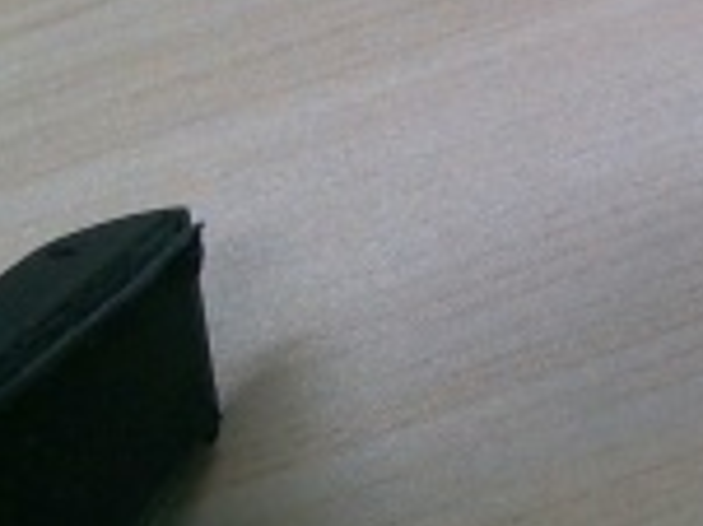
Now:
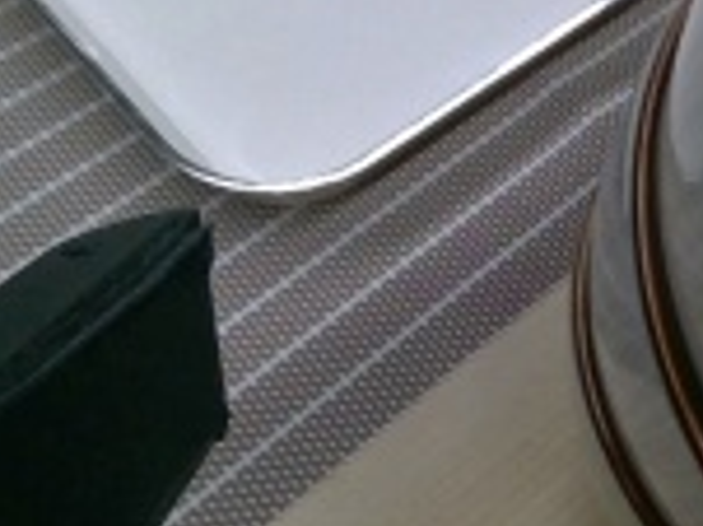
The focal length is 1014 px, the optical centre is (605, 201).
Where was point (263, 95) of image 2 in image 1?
out of view
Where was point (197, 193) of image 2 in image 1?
out of view
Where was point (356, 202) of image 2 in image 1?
out of view
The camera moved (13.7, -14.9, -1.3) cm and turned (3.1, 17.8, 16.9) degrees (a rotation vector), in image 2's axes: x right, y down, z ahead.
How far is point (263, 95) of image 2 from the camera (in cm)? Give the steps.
In image 1: out of view, so can't triangulate
Estimated depth: about 23.4 cm
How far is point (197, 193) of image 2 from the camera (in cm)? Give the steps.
In image 1: out of view, so can't triangulate
Estimated depth: about 22.2 cm
